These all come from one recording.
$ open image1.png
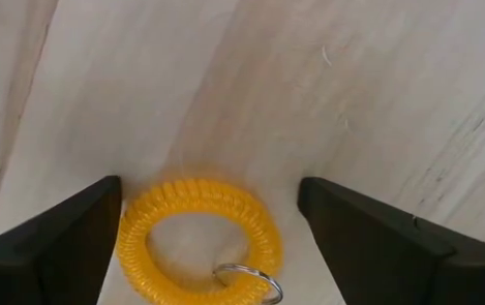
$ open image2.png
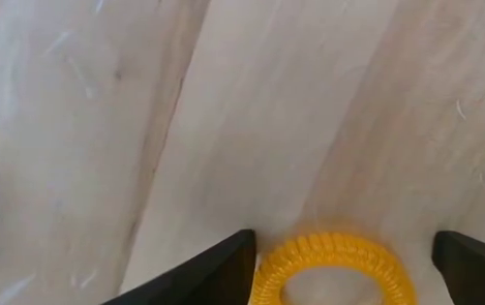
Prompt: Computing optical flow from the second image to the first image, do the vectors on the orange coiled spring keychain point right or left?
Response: Left

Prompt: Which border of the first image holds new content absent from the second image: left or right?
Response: Right

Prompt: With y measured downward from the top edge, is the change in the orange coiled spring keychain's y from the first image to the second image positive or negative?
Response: Positive

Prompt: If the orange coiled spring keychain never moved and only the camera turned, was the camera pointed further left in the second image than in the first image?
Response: Yes

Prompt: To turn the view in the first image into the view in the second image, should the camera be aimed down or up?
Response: Up

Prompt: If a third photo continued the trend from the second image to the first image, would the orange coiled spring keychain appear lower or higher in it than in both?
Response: Higher

